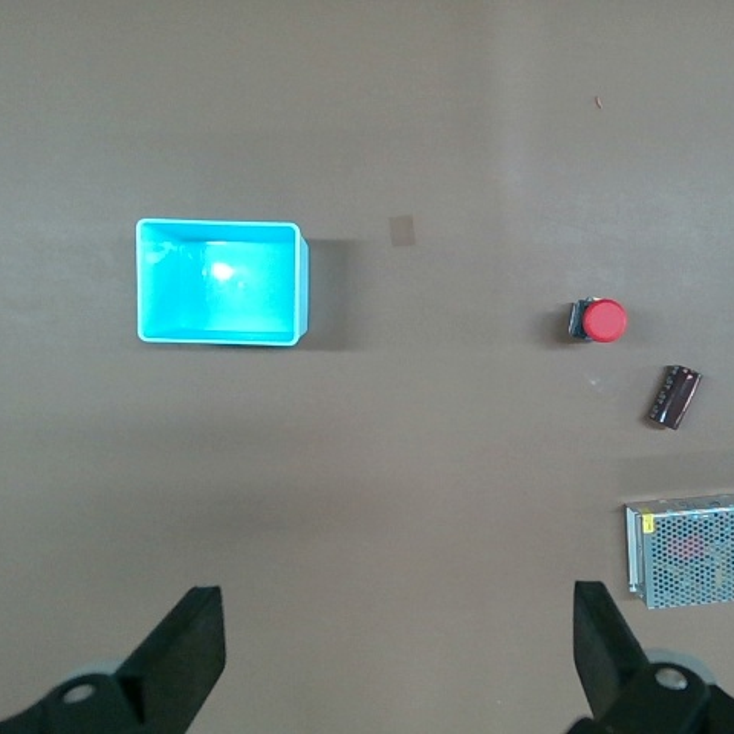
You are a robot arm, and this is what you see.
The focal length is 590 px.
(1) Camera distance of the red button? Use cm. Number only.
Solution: 52.4
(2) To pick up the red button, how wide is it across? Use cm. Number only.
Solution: 3.8
